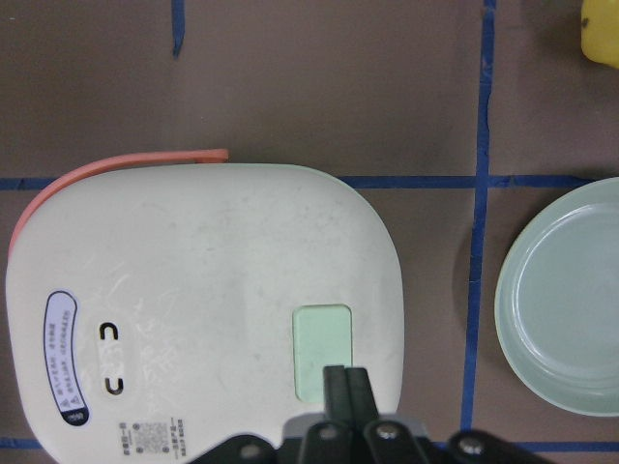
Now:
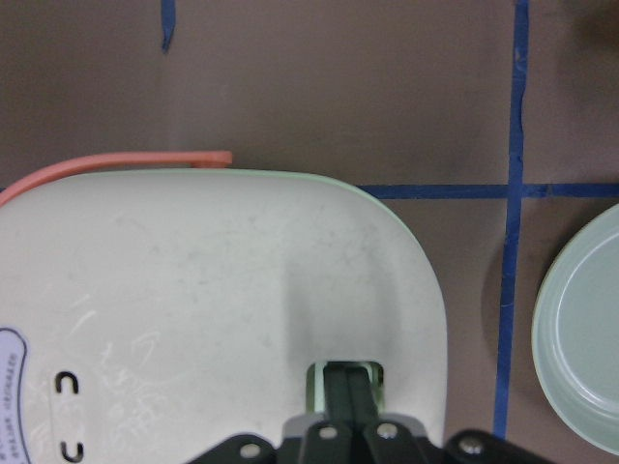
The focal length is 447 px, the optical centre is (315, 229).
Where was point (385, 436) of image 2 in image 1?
on the gripper
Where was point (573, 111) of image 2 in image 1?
[532, 112]
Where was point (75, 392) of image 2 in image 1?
[116, 338]
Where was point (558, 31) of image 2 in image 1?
[519, 42]
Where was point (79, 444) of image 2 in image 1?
[120, 379]
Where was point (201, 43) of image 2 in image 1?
[207, 50]
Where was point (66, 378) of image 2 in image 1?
[108, 327]
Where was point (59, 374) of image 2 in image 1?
[103, 325]
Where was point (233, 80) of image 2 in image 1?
[235, 83]
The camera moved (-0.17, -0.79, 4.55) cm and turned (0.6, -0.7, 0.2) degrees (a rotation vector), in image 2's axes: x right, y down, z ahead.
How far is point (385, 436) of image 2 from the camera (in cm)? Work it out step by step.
Match in image 1: it moves with the camera, so can't triangulate
Estimated depth ~ 11.2 cm
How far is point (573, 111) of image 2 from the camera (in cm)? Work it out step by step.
Match in image 1: (532, 112)
Lens distortion: small
With the camera's turn undone = (532, 112) rotated by (-0.6, 0.7, -0.2) degrees = (538, 116)
Disparity in x = 538 - 573 = -35 px
Pixels from centre = 538 - 315 = 223 px
Depth = (focal length * move right - pixels from centre * move ahead) / disparity = (447 * (-0.17) - 223 * 4.55) / (-35) = (-75.99 - 1014.65) / (-35) = -1090.64 / (-35) = 31.2 cm
